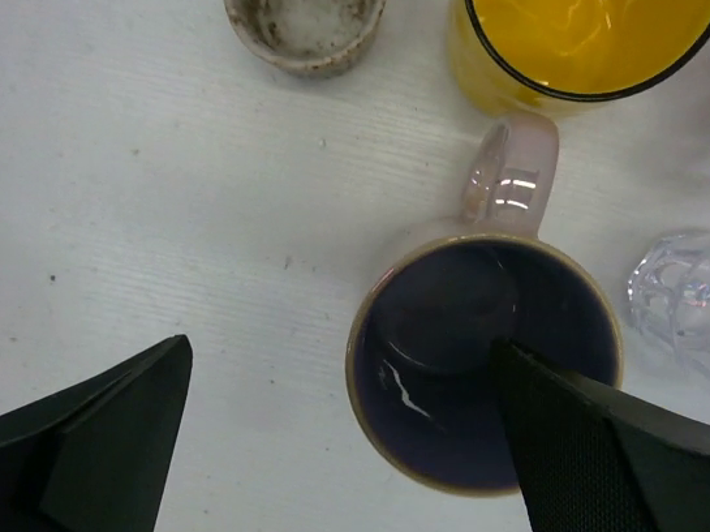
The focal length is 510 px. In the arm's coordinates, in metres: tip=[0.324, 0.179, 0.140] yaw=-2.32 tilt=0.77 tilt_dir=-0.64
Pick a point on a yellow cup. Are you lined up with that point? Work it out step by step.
Yellow cup: at (592, 17)
Going straight down, the gripper lands at: (363, 281)
Gap right in the picture ≈ 0.107 m
Gap up in the picture ≈ 0.128 m
Picture right, in the arm's axes = (cos(yaw), sin(yaw)) = (cos(-2.32), sin(-2.32)) = (-0.681, -0.732)
Picture up, in the arm's axes = (-sin(yaw), cos(yaw)) = (0.732, -0.681)
Move = gap right · picture right + gap up · picture up = 0.107 · (-0.681, -0.732) + 0.128 · (0.732, -0.681) = (0.021, -0.165) m
New position = tip + move = (0.324, 0.179) + (0.021, -0.165) = (0.345, 0.014) m
Distance to move = √(0.021² + (-0.165)²) = 0.166 m
Lined up (within 0.02 m)? 0.166 ≥ 0.02, so no
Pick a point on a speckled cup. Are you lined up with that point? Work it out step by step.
Speckled cup: at (306, 4)
Going straight down, the gripper lands at: (363, 281)
Gap right in the picture ≈ -0.029 m
Gap up in the picture ≈ 0.138 m
Picture right, in the arm's axes = (cos(yaw), sin(yaw)) = (cos(-2.32), sin(-2.32)) = (-0.681, -0.732)
Picture up, in the arm's axes = (-sin(yaw), cos(yaw)) = (0.732, -0.681)
Move = gap right · picture right + gap up · picture up = -0.029 · (-0.681, -0.732) + 0.138 · (0.732, -0.681) = (0.121, -0.073) m
New position = tip + move = (0.324, 0.179) + (0.121, -0.073) = (0.445, 0.106) m
Distance to move = √(0.121² + (-0.073)²) = 0.141 m
Lined up (within 0.02 m)? 0.141 ≥ 0.02, so no
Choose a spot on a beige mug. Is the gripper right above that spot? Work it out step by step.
Beige mug: at (434, 355)
Going straight down, the gripper lands at: (363, 281)
Gap right in the picture ≈ 0.038 m
Gap up in the picture ≈ -0.037 m
Picture right, in the arm's axes = (cos(yaw), sin(yaw)) = (cos(-2.32), sin(-2.32)) = (-0.681, -0.732)
Picture up, in the arm's axes = (-sin(yaw), cos(yaw)) = (0.732, -0.681)
Move = gap right · picture right + gap up · picture up = 0.038 · (-0.681, -0.732) + (-0.037) · (0.732, -0.681) = (-0.053, -0.003) m
New position = tip + move = (0.324, 0.179) + (-0.053, -0.003) = (0.271, 0.176) m
Distance to move = √((-0.053)² + (-0.003)²) = 0.053 m
Lined up (within 0.02 m)? 0.053 ≥ 0.02, so no
